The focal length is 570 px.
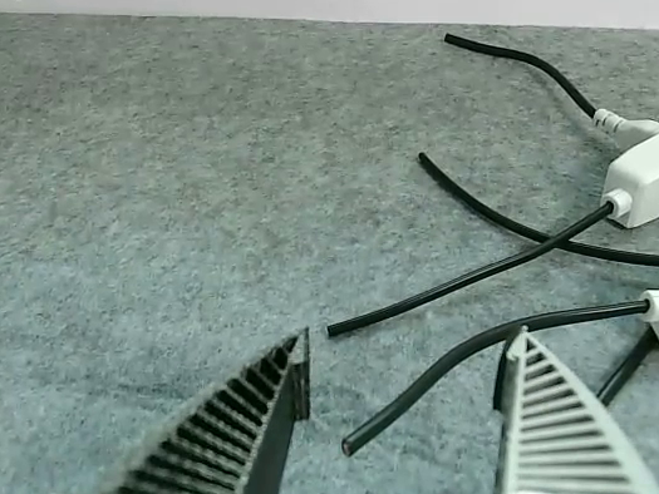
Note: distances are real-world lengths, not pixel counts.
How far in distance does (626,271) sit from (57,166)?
0.280m

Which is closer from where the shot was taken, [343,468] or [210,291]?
[343,468]

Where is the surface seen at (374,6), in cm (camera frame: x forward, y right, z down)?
(38.6, 3.0, -16.1)

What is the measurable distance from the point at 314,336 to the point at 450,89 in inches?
7.15

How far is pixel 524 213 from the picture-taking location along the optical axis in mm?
252

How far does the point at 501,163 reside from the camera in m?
0.277

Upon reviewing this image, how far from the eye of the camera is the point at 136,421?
7.79 inches

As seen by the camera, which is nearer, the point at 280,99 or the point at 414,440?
the point at 414,440

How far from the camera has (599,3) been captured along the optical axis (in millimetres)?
352

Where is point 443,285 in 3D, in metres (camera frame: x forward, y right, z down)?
(0.218, 0.044, 0.015)

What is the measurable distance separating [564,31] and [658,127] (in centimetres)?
14.1

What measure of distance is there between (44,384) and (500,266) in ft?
0.584

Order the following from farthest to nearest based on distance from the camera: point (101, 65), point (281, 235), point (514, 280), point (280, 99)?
point (101, 65) > point (280, 99) > point (281, 235) > point (514, 280)

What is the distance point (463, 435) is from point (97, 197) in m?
0.207

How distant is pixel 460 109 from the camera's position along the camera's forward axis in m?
0.311

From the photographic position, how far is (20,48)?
408mm

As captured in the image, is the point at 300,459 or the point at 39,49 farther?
the point at 39,49

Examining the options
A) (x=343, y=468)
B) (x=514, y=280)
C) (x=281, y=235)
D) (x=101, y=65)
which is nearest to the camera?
(x=343, y=468)

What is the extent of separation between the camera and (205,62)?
37.1 cm

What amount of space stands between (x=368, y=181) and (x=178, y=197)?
0.305 ft

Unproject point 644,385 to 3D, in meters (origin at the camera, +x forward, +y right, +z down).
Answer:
(0.191, 0.107, 0.047)

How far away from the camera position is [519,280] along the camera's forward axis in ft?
0.742

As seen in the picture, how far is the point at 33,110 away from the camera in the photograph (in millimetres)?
347
